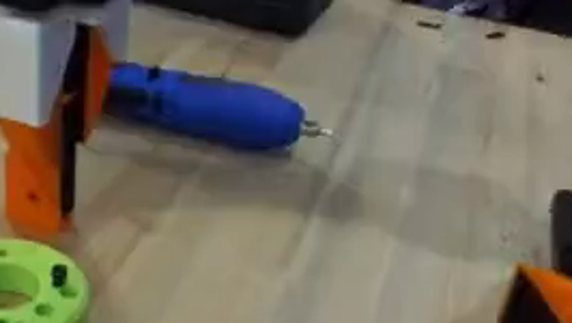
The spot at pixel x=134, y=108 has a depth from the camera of 0.59 m.
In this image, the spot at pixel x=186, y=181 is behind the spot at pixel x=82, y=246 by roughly 0.09 m.
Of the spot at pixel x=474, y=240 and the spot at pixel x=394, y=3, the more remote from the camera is the spot at pixel x=394, y=3.
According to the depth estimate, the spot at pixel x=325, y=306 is 0.46 m from the camera.
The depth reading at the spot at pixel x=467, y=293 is 0.49 m.
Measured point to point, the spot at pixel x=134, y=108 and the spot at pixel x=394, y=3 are 0.48 m apart.
